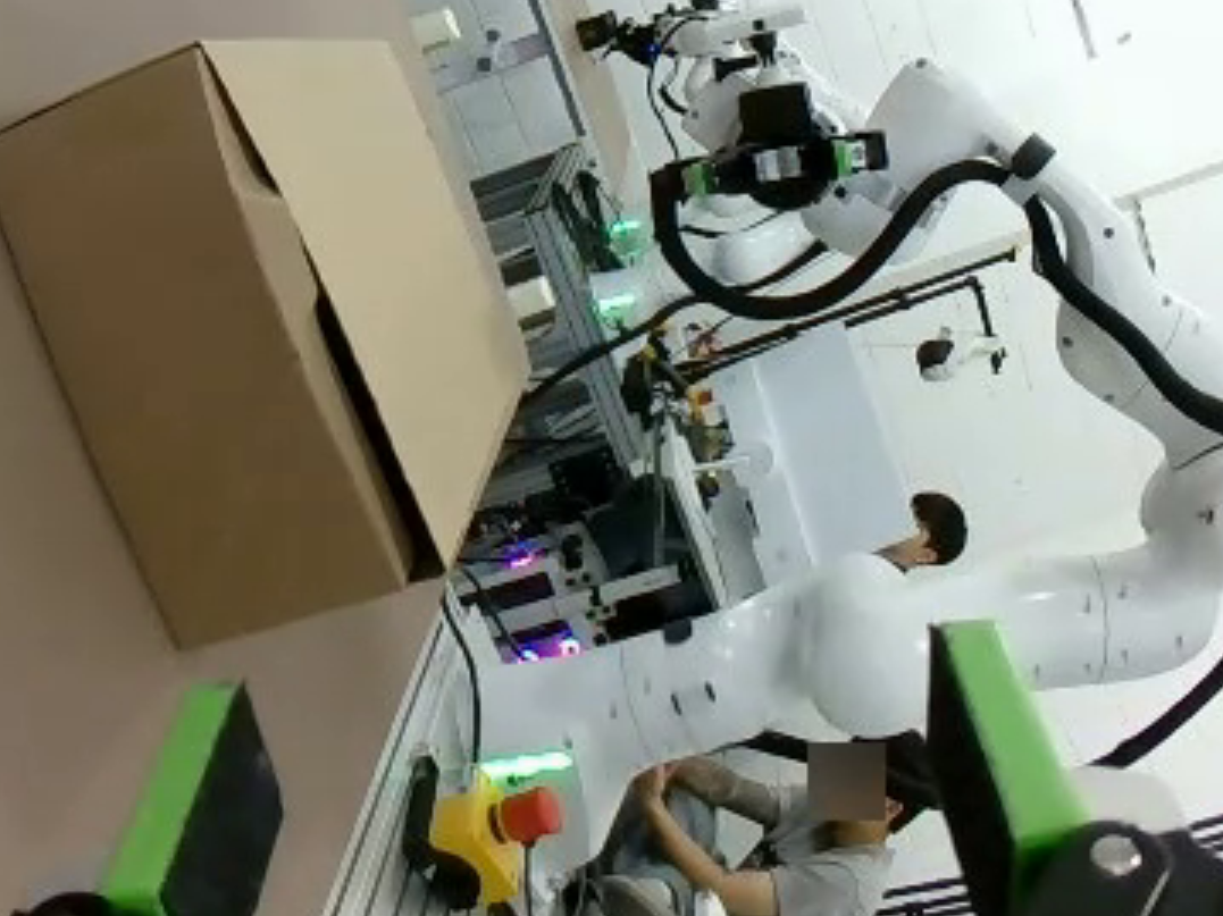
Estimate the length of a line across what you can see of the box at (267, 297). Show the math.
True size ~ 17.5 cm
Edges: (175, 51), (377, 590)
Size in pixels = sqrt((377 - 175)**2 + (590 - 51)**2) = 576 px
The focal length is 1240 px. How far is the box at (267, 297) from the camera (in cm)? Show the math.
Distance from the camera = focal length * true size / size in pixels = 1240 * 17.5 / 576 = 37.7 cm
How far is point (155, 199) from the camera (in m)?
0.351
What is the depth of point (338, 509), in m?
0.372
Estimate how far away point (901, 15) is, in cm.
405.0
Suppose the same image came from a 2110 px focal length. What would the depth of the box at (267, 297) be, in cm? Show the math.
Distance from the camera = focal length * true size / size in pixels = 2110 * 17.5 / 576 = 64.1 cm
